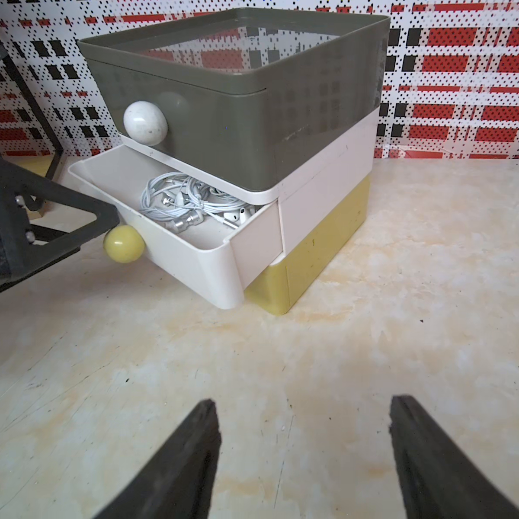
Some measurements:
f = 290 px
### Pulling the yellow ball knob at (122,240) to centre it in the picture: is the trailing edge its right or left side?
left

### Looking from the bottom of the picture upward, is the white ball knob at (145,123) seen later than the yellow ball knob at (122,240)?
yes

